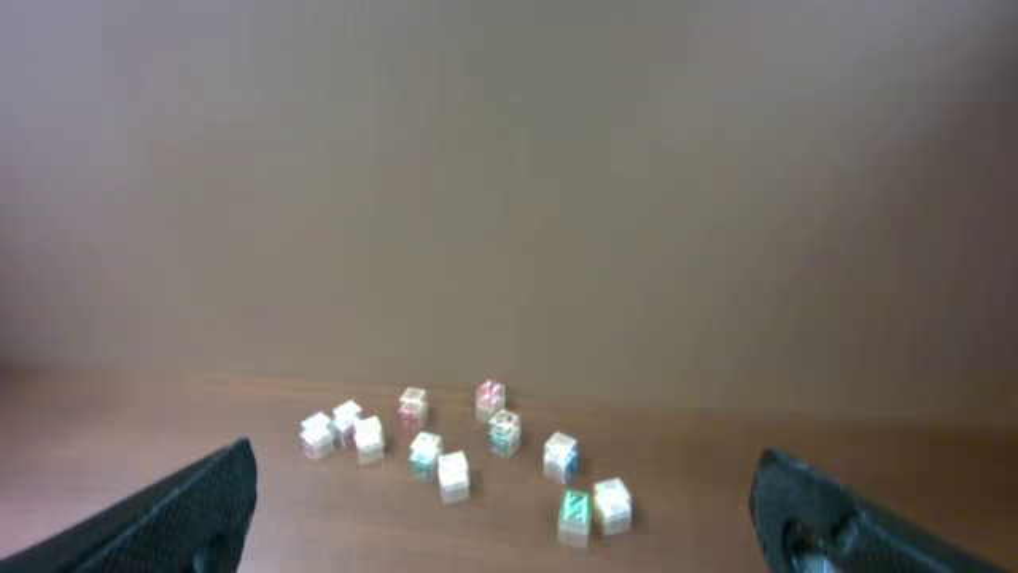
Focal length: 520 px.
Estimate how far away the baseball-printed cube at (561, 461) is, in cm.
58.2
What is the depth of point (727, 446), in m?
0.644
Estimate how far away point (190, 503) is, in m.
0.075
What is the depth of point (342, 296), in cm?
72.5
